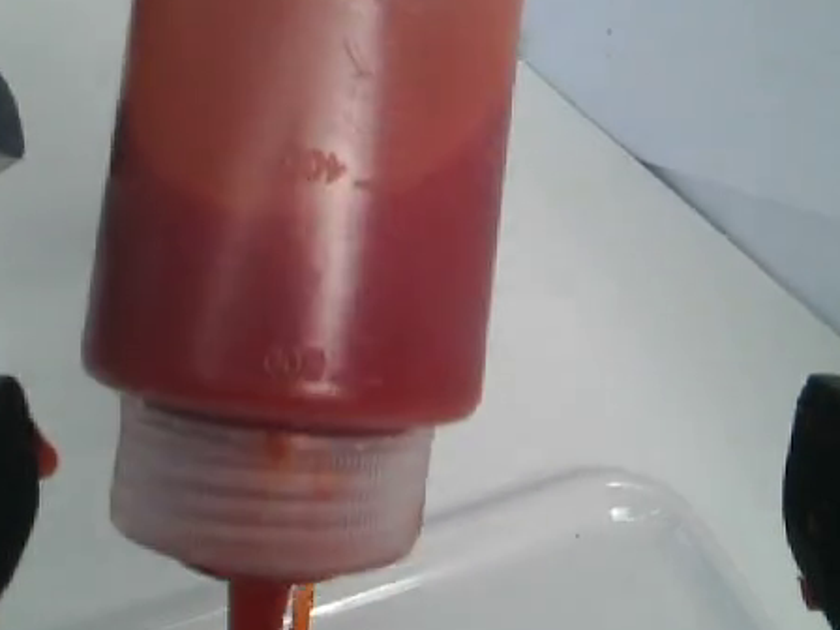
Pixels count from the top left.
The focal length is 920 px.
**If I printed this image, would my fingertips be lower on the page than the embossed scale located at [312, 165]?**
Yes.

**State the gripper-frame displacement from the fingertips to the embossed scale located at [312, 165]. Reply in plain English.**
0.012 meters left, 0.041 meters up and 0.008 meters forward to get there.

